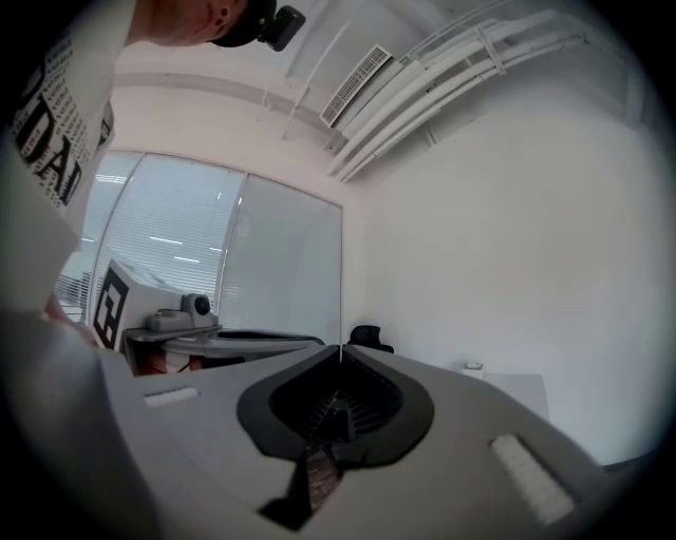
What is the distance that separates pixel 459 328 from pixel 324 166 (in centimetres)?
232.5

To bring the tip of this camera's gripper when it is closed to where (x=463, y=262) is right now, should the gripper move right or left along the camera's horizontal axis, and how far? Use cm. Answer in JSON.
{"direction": "right", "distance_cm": 95.4}

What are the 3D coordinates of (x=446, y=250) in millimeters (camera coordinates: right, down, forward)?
(882, -134, 1168)

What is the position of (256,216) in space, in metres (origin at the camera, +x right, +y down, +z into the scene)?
(-0.778, -0.469, 1.356)

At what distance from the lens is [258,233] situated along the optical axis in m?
1.34

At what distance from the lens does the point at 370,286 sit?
1871 millimetres

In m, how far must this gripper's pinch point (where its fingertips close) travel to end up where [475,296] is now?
1.29

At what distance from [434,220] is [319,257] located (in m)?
1.17

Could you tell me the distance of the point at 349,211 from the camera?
1993 mm

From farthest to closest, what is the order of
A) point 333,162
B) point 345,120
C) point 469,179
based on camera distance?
point 333,162
point 345,120
point 469,179

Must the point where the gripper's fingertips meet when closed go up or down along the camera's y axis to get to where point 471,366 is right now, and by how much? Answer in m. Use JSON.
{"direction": "down", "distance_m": 0.657}

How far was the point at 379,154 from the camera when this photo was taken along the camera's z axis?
1577 millimetres

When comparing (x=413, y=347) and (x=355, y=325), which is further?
(x=355, y=325)

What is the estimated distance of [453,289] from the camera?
1.08 metres

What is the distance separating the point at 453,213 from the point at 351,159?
130.7 cm

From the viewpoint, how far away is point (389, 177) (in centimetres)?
178.1

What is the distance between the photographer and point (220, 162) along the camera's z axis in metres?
1.19

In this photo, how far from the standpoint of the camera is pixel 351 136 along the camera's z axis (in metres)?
1.44

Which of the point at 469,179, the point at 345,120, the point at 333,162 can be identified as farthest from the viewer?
the point at 333,162

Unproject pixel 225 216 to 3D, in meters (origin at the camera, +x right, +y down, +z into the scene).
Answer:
(-1.009, -0.444, 1.203)

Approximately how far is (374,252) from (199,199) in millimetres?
1902

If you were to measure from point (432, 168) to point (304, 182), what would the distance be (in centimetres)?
138.8

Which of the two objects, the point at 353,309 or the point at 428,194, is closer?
the point at 428,194

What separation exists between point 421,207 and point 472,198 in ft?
1.58

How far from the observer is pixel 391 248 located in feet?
5.49

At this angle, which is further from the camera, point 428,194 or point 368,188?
point 368,188

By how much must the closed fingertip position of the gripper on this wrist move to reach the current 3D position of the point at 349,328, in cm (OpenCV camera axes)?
(11.4, 62.8, 157.3)
